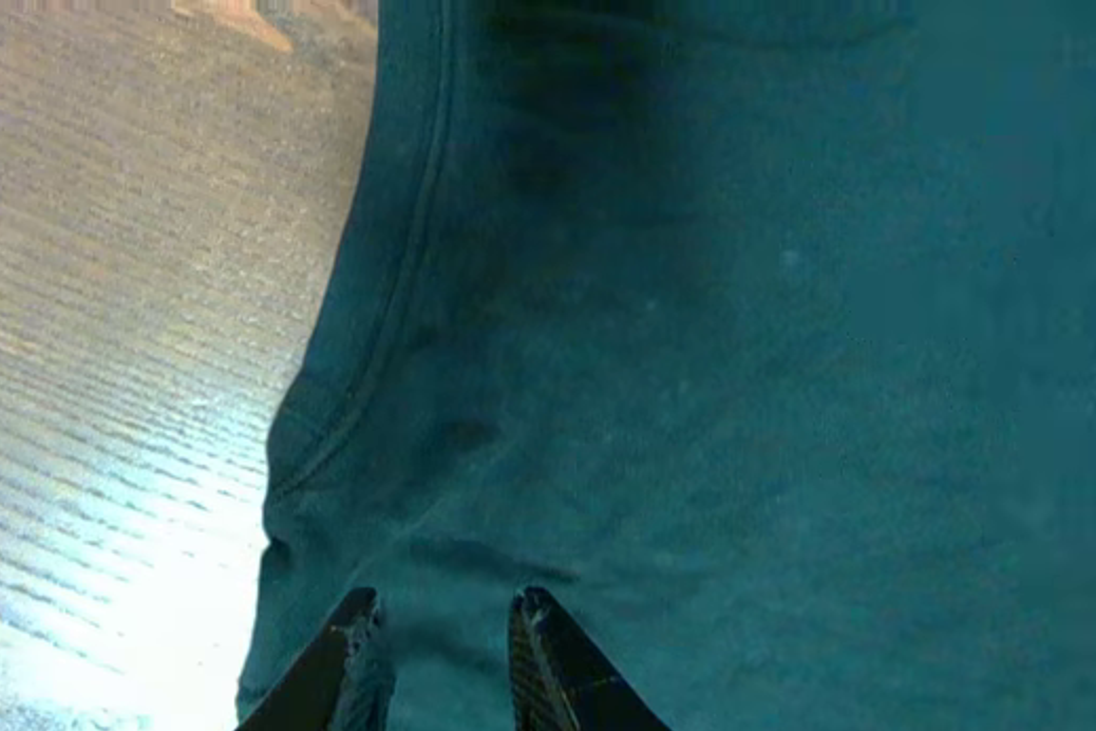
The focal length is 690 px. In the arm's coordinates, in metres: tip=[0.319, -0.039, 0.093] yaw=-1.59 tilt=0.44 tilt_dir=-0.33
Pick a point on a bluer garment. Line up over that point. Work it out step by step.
Bluer garment: at (706, 391)
Going straight down, the gripper lands at: (396, 486)
Gap right in the image: about 0.093 m
Gap up in the image: about 0.028 m
Image right, in the arm's axes = (cos(yaw), sin(yaw)) = (cos(-1.59), sin(-1.59)) = (-0.019, -1.000)
Image up, in the arm's axes = (-sin(yaw), cos(yaw)) = (1.000, -0.019)
Move = gap right * image right + gap up * image up = 0.093 * (-0.019, -1.000) + 0.028 * (1.000, -0.019) = (0.026, -0.094) m
Goal = tip + move = (0.319, -0.039) + (0.026, -0.094) = (0.345, -0.133) m
Length of the move = sqrt(0.026^2 + (-0.094)^2) = 0.098 m
Already lined up (within 0.02 m)? 0.098 >= 0.02, so no
